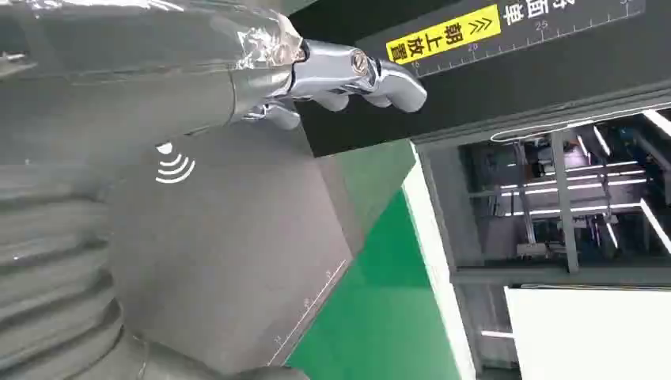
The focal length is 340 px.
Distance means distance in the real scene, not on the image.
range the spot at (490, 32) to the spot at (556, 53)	50 mm.
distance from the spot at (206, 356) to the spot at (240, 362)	36 mm.
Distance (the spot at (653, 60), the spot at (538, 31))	74 mm.
